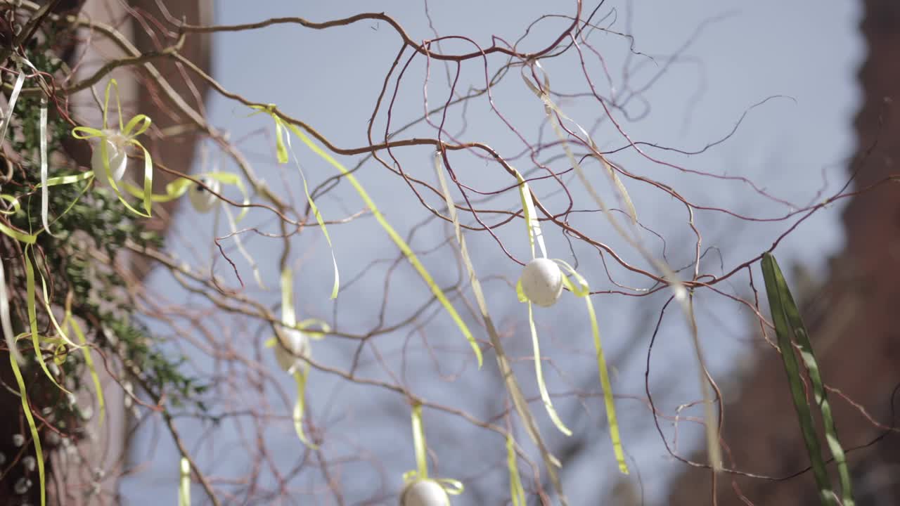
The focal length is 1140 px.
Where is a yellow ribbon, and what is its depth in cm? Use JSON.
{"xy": [384, 226], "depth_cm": 115.2}
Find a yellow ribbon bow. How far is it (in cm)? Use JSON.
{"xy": [121, 144], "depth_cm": 115.4}
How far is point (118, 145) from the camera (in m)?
1.15
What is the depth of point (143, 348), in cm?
140.8
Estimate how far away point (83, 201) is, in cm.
136.8
